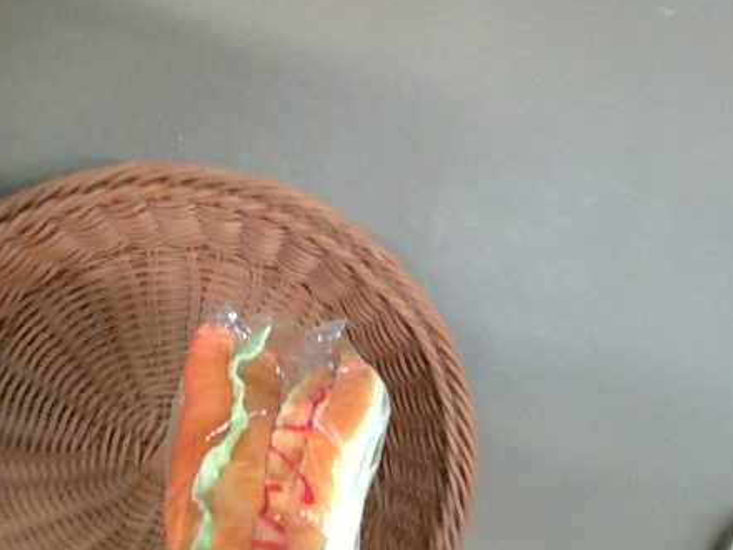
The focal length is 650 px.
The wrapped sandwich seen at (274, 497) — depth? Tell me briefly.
The camera sees the wrapped sandwich seen at (274, 497) at a depth of 5.2 in.
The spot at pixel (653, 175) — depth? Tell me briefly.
The camera sees the spot at pixel (653, 175) at a depth of 15.1 in.
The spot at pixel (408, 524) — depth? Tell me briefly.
The camera sees the spot at pixel (408, 524) at a depth of 13.0 in.
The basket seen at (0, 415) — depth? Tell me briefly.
The camera sees the basket seen at (0, 415) at a depth of 11.8 in.
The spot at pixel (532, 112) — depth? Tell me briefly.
The camera sees the spot at pixel (532, 112) at a depth of 14.2 in.
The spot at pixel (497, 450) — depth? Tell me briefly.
The camera sees the spot at pixel (497, 450) at a depth of 14.9 in.
